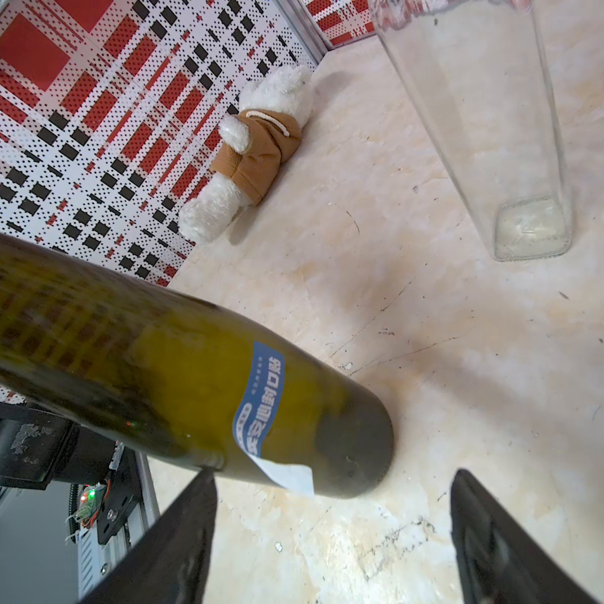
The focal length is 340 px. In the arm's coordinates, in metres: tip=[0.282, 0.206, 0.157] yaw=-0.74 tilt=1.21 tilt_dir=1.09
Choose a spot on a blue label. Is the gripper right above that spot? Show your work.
Blue label: at (265, 387)
Where the gripper would land: (482, 543)
Gap right in the image ≈ -0.053 m
Gap up in the image ≈ 0.052 m
Image right, in the arm's axes = (cos(yaw), sin(yaw)) = (cos(-0.74), sin(-0.74)) = (0.738, -0.674)
Image up, in the arm's axes = (-sin(yaw), cos(yaw)) = (0.674, 0.738)
Move = gap right × image right + gap up × image up = -0.053 × (0.738, -0.674) + 0.052 × (0.674, 0.738) = (-0.004, 0.074) m
Target = tip + move = (0.282, 0.206) + (-0.004, 0.074) = (0.278, 0.280) m
Distance to move = √((-0.004)² + 0.074²) = 0.074 m
Lined up (within 0.02 m)? 0.074 ≥ 0.02, so no
